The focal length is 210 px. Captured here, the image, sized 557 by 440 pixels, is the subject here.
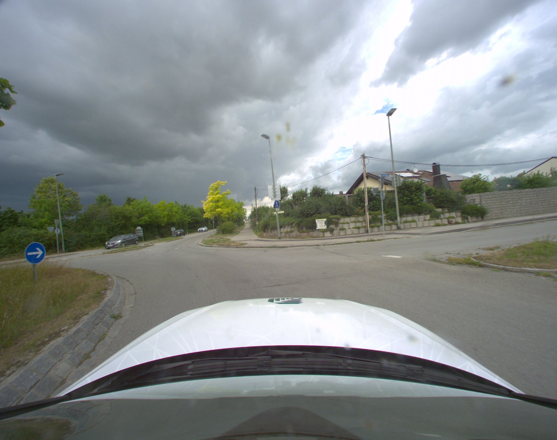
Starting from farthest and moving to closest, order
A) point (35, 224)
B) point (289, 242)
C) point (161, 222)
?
point (161, 222)
point (35, 224)
point (289, 242)

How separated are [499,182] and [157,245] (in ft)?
103

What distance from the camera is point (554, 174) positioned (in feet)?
110

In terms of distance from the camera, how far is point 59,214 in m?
23.0

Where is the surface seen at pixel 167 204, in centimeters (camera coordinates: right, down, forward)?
(-2574, -323, 4690)

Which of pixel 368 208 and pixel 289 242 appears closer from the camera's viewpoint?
pixel 289 242

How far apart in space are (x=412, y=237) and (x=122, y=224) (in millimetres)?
35362

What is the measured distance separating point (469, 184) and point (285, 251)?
1690 cm

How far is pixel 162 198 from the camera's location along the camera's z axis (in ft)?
152

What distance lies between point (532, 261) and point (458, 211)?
12.9 m

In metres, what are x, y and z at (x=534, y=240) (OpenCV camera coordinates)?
(8.57, 0.72, 7.07)

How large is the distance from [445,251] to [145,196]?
4347 cm

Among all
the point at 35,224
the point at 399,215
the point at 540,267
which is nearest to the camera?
the point at 540,267

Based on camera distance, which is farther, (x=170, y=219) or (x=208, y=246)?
(x=170, y=219)

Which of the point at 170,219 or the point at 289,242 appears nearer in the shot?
the point at 289,242

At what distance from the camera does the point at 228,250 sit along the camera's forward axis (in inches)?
495

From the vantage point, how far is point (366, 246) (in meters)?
9.74

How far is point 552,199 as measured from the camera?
17.6 m

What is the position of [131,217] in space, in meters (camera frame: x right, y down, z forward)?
(-23.57, -0.23, 32.53)

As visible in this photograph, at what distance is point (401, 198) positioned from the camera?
52.3 ft

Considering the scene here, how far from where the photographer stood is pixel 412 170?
36.5 metres

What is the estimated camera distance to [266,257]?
885 centimetres

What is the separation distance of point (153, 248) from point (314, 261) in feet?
50.5
